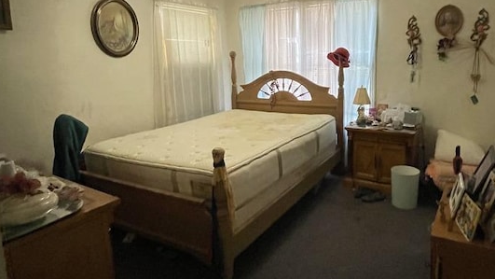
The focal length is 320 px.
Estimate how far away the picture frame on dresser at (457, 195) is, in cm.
153.1
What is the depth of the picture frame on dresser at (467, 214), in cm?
136.2
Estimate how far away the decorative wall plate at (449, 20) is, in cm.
330.5
